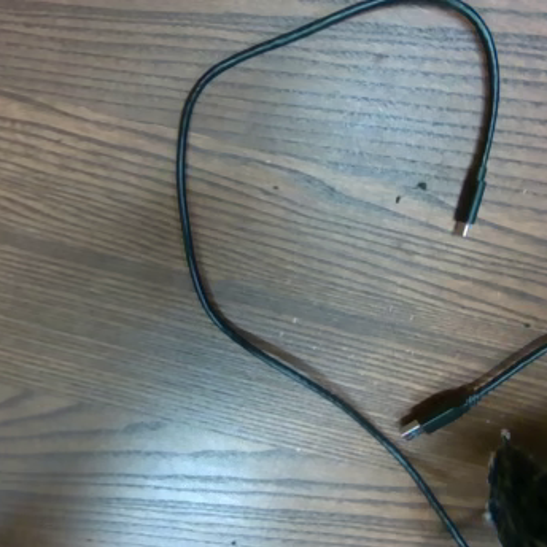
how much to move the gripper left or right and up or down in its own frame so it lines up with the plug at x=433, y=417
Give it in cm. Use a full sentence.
The alignment correction needed for the plug at x=433, y=417 in the end effector's frame is 10.9 centimeters right and 12.6 centimeters down.
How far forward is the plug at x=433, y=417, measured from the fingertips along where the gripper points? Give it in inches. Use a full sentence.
Along where the gripper points, the separation between its tips and the plug at x=433, y=417 is 6.4 inches.
